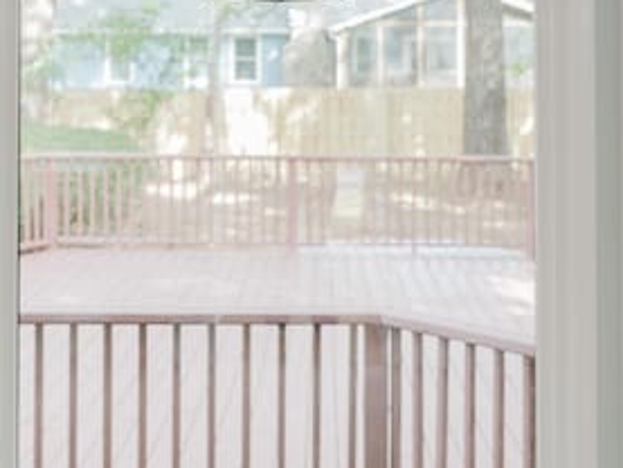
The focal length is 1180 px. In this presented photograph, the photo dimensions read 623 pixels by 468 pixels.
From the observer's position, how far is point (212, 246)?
10.8 feet

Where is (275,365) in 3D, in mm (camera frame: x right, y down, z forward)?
(-102, 369, 3336)

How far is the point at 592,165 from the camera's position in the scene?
10.2 ft

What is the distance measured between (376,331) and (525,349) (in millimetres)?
411

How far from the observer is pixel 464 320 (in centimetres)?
332

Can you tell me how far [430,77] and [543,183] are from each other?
0.43m

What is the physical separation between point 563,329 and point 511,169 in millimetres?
459

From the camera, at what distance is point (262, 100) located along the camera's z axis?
130 inches

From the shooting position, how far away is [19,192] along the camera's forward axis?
3.21m

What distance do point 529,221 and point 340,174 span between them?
54 centimetres

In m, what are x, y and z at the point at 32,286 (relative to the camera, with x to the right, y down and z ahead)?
(-0.77, 0.15, 3.26)

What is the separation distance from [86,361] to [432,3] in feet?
4.56

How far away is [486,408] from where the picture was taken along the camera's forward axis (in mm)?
3313

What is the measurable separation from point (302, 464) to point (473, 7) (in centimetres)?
136

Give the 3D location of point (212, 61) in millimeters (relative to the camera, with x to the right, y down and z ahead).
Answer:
(-278, -483, 3289)

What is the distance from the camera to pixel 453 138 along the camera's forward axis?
10.8 feet

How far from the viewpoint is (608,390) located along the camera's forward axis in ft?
10.4

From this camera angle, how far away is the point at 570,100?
3123 millimetres
